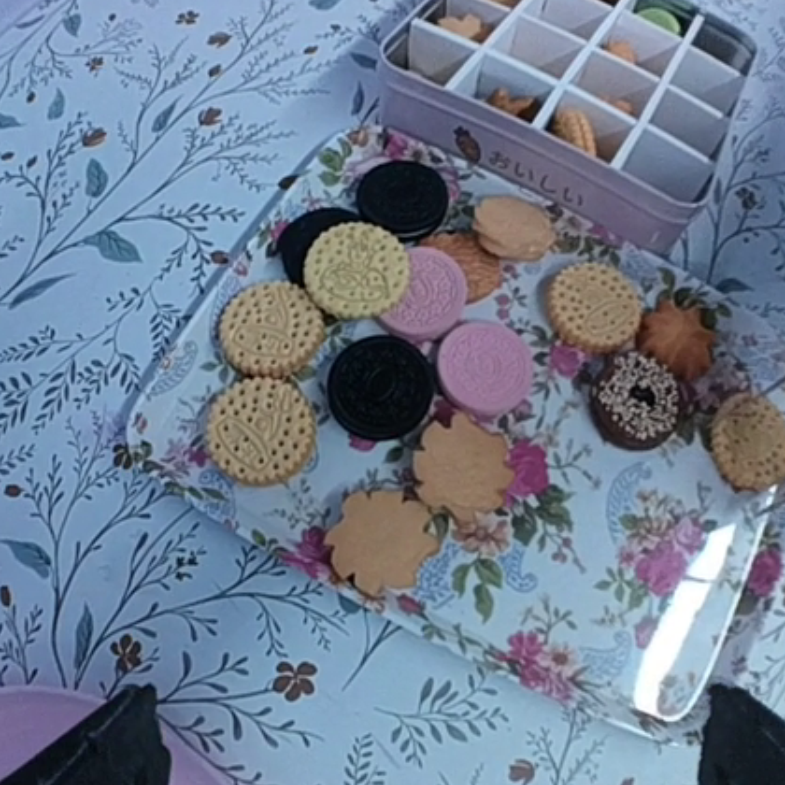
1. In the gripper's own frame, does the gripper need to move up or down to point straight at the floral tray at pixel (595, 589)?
down
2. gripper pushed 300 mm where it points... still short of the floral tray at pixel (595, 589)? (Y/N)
N
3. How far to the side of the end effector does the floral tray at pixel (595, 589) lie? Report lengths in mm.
right 72
